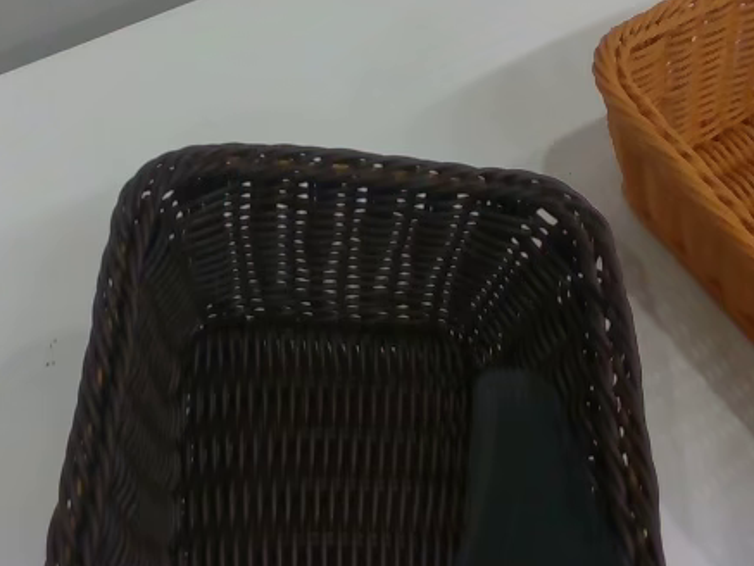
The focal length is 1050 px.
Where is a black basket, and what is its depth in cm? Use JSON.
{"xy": [359, 390], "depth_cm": 48.9}
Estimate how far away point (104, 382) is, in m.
0.382
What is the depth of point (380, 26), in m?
0.647
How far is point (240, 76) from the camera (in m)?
0.619
